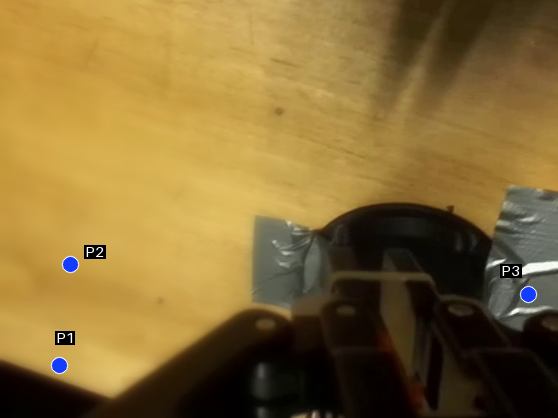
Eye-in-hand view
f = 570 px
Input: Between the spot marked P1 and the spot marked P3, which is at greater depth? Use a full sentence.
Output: Of the two, the spot marked P1 and the spot marked P3, the farther is the spot marked P1.
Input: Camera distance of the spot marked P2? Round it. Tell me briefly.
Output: The depth of the spot marked P2 is 0.38 m.
